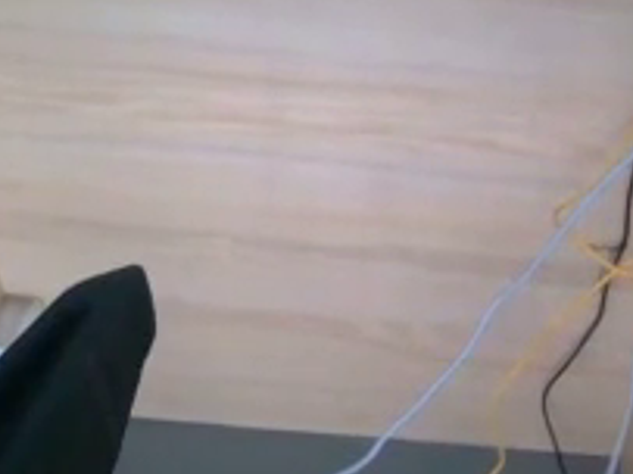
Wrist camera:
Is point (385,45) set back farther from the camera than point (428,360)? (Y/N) N.
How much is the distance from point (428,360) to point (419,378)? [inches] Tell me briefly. Estimated: 1.3 inches.
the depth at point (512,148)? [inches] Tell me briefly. Looks like 37.7 inches.
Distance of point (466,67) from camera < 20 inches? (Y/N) N.
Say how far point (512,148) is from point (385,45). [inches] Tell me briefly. Looks like 6.0 inches.
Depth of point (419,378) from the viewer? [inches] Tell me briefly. Roughly 46.6 inches.
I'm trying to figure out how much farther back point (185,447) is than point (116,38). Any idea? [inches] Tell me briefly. Approximately 11.6 inches.
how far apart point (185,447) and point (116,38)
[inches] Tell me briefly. Around 20.3 inches.
